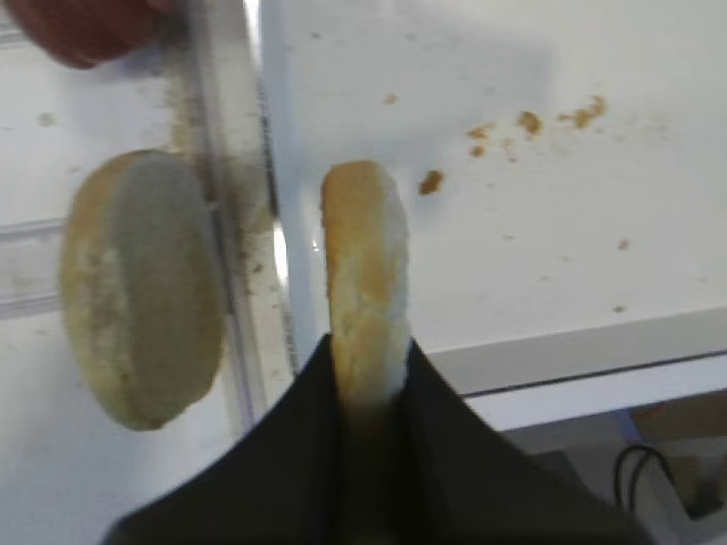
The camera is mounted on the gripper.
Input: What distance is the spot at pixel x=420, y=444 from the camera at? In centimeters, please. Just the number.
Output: 7.5
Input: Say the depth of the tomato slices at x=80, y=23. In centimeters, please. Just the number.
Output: 15.5
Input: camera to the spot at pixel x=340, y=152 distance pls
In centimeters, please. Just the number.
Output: 22.1
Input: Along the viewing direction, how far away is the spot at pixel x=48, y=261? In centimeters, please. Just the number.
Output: 22.2
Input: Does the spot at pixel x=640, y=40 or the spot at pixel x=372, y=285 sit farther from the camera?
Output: spot at pixel x=640, y=40
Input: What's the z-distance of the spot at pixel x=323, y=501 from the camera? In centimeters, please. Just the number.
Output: 6.0
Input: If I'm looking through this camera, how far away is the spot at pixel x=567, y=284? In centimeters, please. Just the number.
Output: 25.1
